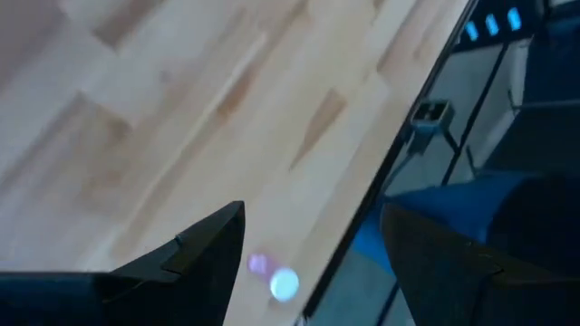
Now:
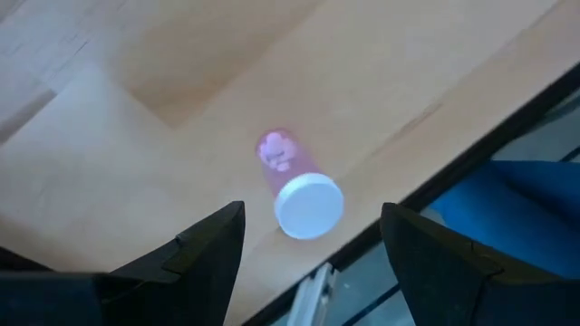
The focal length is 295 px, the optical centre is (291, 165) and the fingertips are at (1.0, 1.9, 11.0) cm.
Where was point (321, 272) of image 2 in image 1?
[300, 323]
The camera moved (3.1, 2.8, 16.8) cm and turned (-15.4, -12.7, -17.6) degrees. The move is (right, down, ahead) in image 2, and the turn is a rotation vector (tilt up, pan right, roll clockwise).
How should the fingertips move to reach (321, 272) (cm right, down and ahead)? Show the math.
Same point in image 1: (300, 323)
Lens distortion: small, but the point shifts too little to triangulate reliably
Depth by eye ≈ 22.6 cm
Right of the camera = (x − centre x) × depth ÷ focal length = (321 − 291) × 22.6 ÷ 295 = 2.3 cm
Down from the camera = (y − centre y) × depth ÷ focal length = (272 − 165) × 22.6 ÷ 295 = 8.2 cm
Offset = (right, down, depth) − fingertips = (2.3, 8.2, 22.6) − (1.0, 1.9, 11.0) = (1.3, 6.3, 11.6) cm
Between the fingers? no
